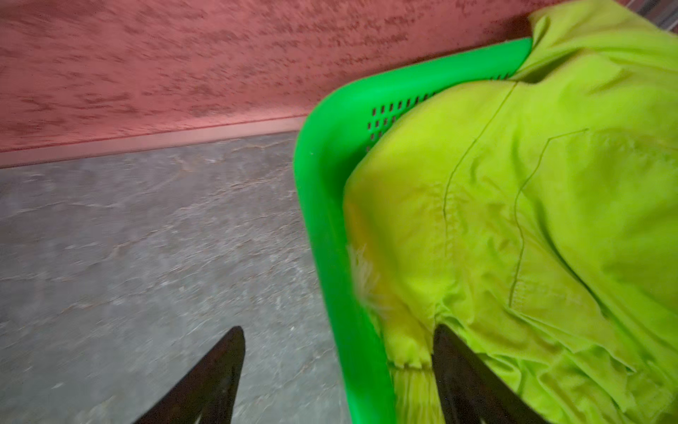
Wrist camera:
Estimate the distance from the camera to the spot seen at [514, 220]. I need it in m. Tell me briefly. Approximately 0.190 metres.
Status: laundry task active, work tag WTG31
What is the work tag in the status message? The work tag is WTG31.
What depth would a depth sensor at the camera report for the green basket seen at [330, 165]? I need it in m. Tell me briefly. Approximately 0.174 metres.
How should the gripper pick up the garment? Pinch a loose fold of the fabric and lift it slowly, so it doesn't snag on the rim beside it.
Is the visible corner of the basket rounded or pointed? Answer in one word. Rounded
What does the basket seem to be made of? Smooth plastic
